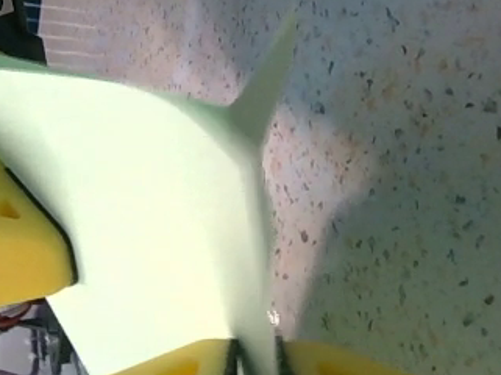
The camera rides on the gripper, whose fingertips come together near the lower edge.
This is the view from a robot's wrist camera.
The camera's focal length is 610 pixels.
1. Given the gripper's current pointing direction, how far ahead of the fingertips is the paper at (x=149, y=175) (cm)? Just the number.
1.2
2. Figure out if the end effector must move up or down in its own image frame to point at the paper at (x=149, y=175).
up
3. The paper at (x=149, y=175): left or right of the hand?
left
